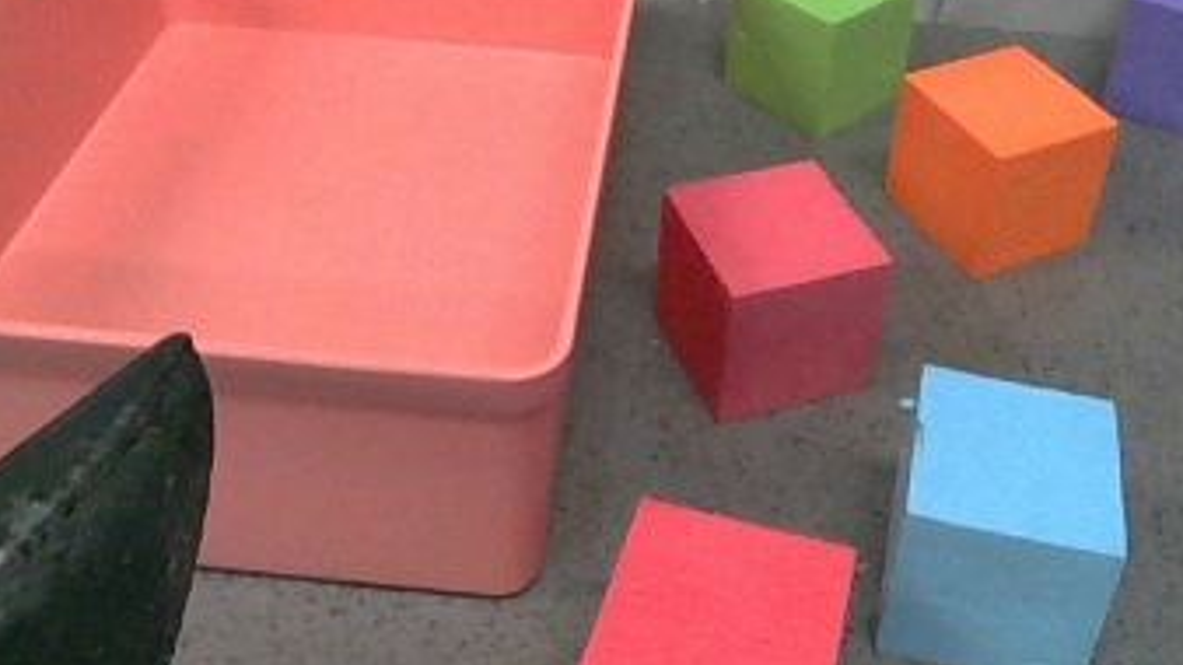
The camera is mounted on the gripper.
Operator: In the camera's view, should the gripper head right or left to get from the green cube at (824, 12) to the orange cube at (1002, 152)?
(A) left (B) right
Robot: B
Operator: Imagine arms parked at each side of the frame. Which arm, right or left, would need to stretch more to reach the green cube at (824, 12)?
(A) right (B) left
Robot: B
